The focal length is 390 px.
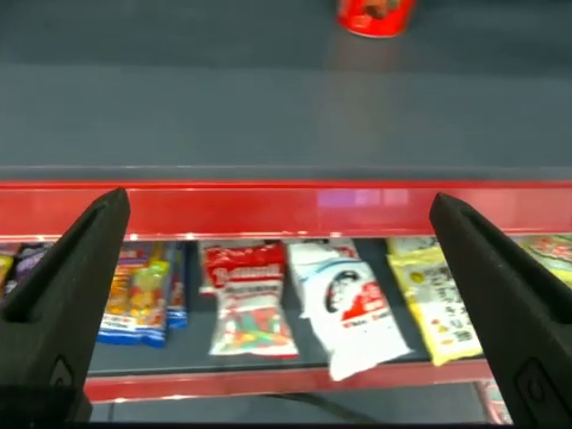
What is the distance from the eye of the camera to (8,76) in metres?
0.277

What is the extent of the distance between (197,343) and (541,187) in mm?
456

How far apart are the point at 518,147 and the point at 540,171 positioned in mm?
22

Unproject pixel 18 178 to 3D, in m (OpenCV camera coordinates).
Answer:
(-0.160, -0.022, 0.221)

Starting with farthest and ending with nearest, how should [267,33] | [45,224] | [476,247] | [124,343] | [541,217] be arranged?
[124,343] > [267,33] > [541,217] > [45,224] > [476,247]

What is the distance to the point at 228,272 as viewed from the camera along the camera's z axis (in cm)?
59.7

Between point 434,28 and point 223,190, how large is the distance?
286 mm

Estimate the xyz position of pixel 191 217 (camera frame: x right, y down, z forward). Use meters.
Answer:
(-0.059, 0.002, 0.235)

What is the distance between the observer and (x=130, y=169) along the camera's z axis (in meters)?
0.230

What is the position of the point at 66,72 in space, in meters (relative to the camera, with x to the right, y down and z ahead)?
(-0.169, -0.109, 0.288)

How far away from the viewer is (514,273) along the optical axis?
0.317 feet

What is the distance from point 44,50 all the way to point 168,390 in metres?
0.437

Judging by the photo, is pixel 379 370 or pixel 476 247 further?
pixel 379 370

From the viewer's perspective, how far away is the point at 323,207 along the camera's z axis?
0.816 feet

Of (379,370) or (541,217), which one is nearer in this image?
(541,217)

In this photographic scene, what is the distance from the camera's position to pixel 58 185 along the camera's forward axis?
0.714ft

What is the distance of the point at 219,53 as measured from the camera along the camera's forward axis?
326 mm

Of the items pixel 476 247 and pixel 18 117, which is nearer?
pixel 476 247

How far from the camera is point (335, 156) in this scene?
0.256 m

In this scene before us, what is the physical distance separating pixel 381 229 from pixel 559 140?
145mm

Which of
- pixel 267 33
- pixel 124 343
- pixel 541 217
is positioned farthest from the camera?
pixel 124 343

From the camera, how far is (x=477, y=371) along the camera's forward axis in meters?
0.618

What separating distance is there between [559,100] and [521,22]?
141 millimetres
